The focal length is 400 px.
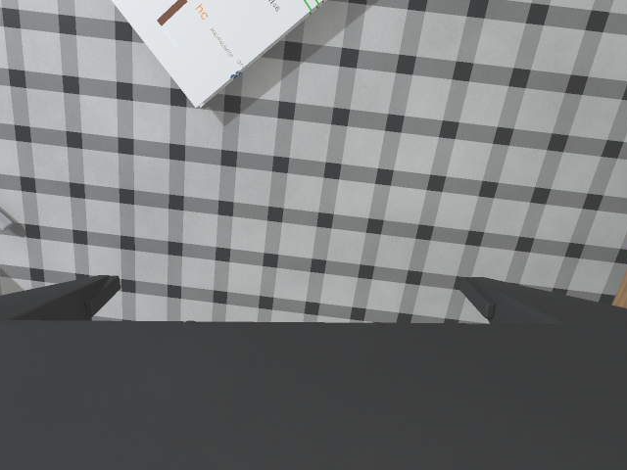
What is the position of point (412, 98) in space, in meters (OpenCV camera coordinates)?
(0.045, -0.063, 0.188)

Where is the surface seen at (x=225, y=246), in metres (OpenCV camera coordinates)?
(-0.046, 0.006, 0.210)

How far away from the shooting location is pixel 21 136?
0.189 m

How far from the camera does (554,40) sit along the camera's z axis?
181 millimetres

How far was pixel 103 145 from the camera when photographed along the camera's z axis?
0.629 ft

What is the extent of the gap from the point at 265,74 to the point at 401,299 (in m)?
0.133

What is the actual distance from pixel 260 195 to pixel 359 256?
6.0 centimetres

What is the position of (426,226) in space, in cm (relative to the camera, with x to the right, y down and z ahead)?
(5.7, -0.4, 20.8)

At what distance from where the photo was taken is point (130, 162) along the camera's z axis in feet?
0.638

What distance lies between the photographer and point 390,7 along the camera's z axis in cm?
17.6

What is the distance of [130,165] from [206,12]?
0.080 m

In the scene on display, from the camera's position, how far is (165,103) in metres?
0.186

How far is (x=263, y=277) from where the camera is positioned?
0.216 metres

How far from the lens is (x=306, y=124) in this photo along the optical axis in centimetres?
19.1

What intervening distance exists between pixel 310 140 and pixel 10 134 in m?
0.147

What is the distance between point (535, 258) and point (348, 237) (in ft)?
0.316

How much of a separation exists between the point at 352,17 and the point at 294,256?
0.376ft

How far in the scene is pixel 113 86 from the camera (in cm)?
18.3
